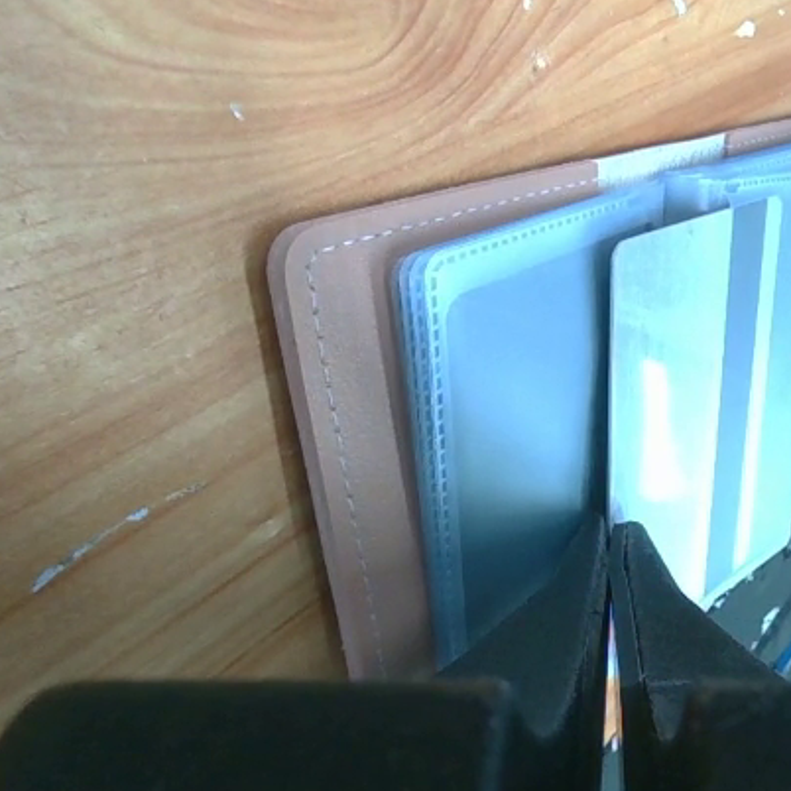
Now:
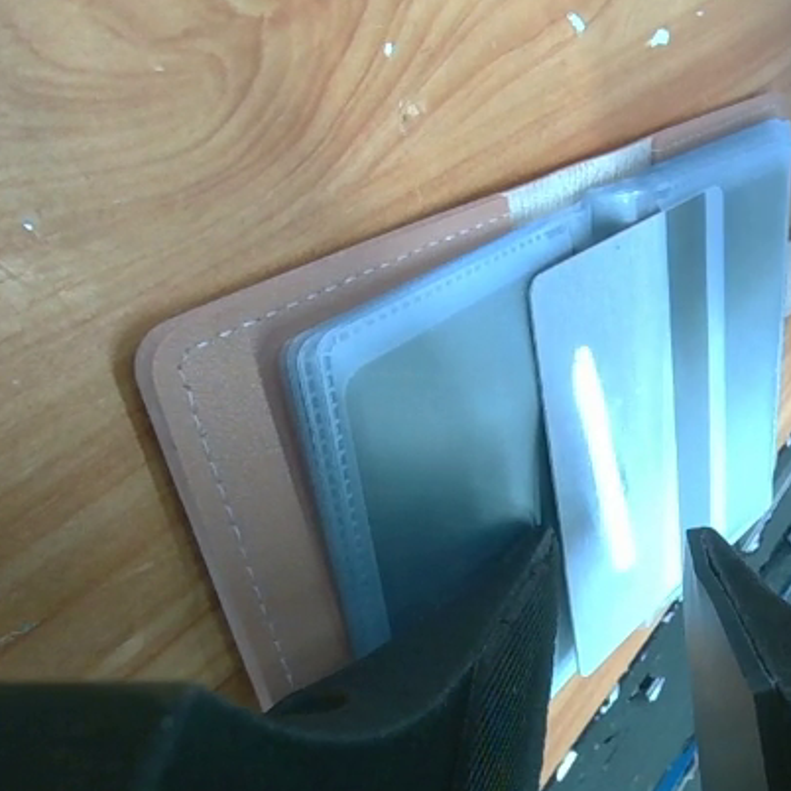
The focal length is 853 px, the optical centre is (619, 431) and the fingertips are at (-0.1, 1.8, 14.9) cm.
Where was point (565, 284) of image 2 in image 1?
[642, 256]
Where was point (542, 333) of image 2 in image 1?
[617, 299]
